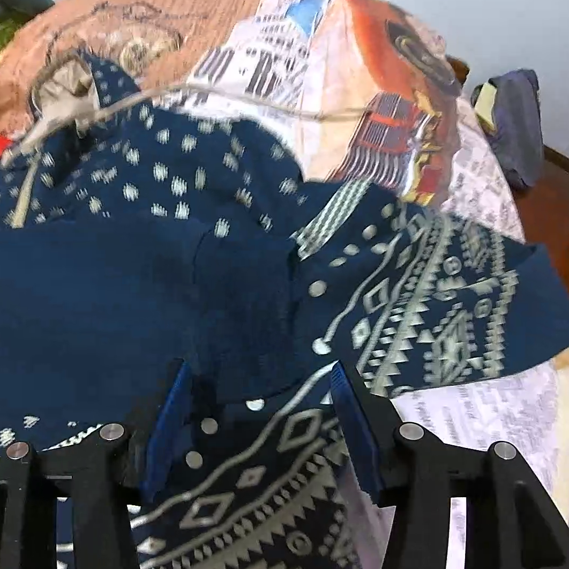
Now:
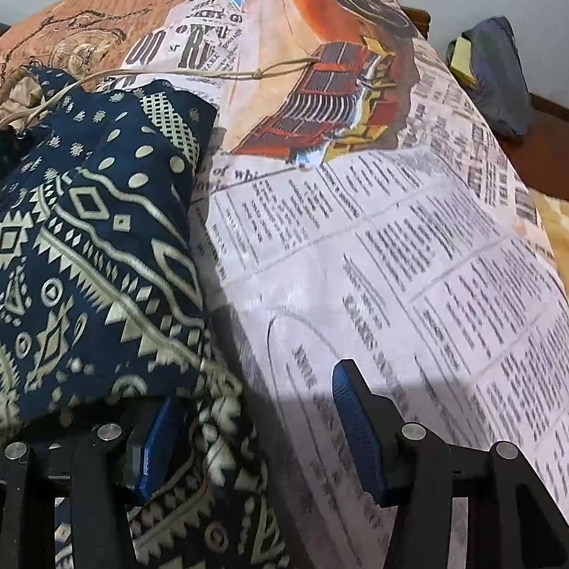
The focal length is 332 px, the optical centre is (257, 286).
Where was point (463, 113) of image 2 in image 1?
[495, 189]
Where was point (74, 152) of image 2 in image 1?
[157, 174]
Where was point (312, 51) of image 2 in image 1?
[369, 99]
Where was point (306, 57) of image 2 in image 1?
[364, 106]
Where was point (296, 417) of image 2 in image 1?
hidden
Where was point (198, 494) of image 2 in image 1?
[284, 509]
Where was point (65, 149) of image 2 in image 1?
[146, 167]
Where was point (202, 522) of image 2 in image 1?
[286, 532]
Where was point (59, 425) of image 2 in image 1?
hidden
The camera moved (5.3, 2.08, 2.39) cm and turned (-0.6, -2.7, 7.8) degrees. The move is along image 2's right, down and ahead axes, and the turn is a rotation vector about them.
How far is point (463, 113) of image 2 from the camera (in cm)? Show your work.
In image 1: (495, 189)
Lens distortion: too large to triangulate
Depth by eye ≈ 23.0 cm
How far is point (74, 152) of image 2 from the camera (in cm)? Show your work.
In image 1: (157, 174)
Lens distortion: too large to triangulate
Depth by eye ≈ 17.4 cm
